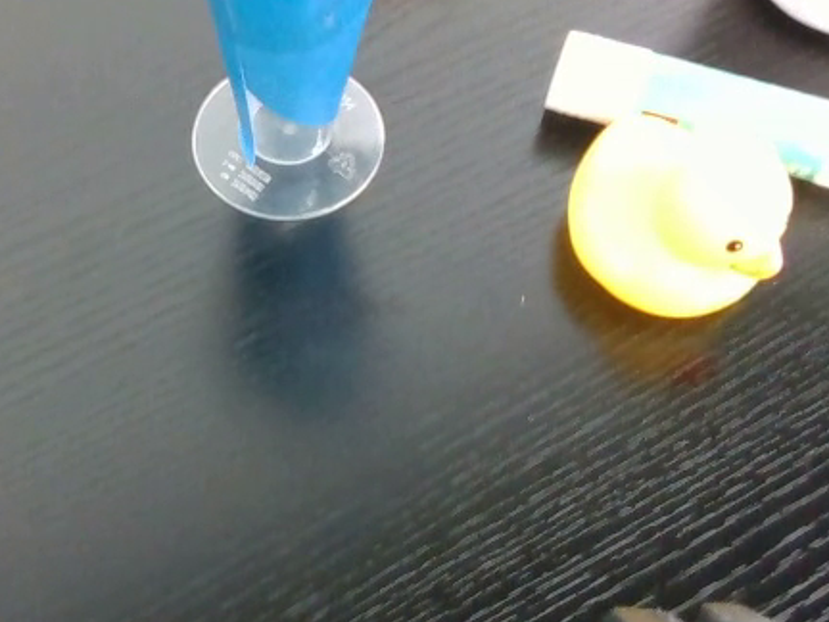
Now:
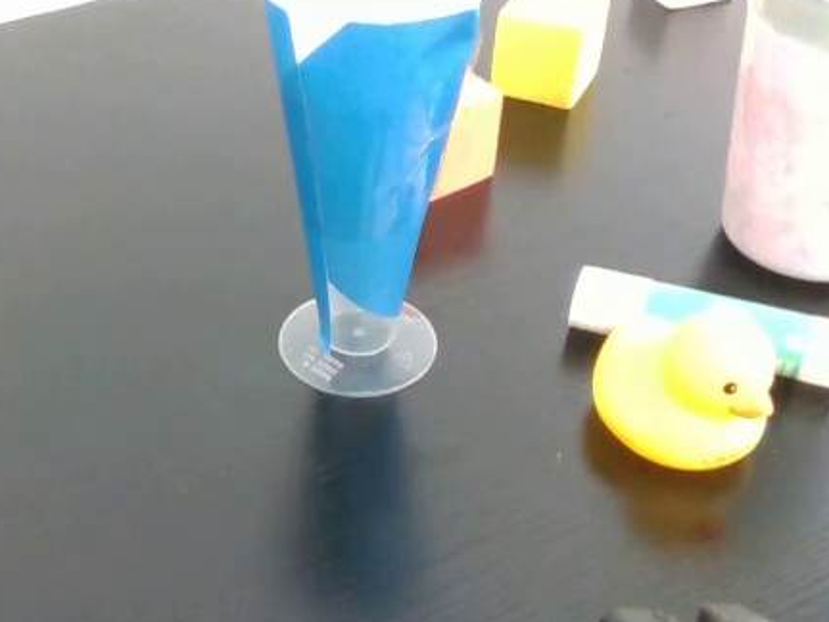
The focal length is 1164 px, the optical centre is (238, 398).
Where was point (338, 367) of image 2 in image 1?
[264, 181]
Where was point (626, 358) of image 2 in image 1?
[611, 184]
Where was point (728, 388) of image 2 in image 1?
[732, 246]
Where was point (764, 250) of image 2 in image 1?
out of view
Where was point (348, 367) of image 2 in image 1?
[276, 180]
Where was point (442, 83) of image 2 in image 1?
out of view
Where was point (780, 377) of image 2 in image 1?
[796, 182]
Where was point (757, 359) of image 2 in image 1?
[772, 205]
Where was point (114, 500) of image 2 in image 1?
[1, 375]
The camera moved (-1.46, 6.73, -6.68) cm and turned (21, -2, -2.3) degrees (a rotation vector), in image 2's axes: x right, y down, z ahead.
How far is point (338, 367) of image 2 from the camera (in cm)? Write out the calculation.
Match in image 1: (264, 181)
Lens distortion: small
With the camera's turn undone = (264, 181) rotated by (-21, 2, 2.3) degrees = (305, 614)
Shift in y = 614 − 367 = 247 px
Pixels from centre = 614 − 398 = 216 px
Depth = (focal length × move down − pixels from centre × move ahead) ÷ shift = (1164 × 6.73 − 216 × (-6.68)) ÷ 247 = (7833.72 − (-1442.88)) ÷ 247 = 9276.6 ÷ 247 = 37.6 cm
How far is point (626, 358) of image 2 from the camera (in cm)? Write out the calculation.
Match in image 1: (611, 184)
Lens distortion: small
With the camera's turn undone = (611, 184) rotated by (-21, 2, 2.3) degrees = (658, 632)
Shift in y = 632 − 358 = 274 px
Pixels from centre = 632 − 398 = 234 px
Depth = (focal length × move down − pixels from centre × move ahead) ÷ shift = (1164 × 6.73 − 234 × (-6.68)) ÷ 274 = (7833.72 − (-1563.12)) ÷ 274 = 9396.84 ÷ 274 = 34.3 cm
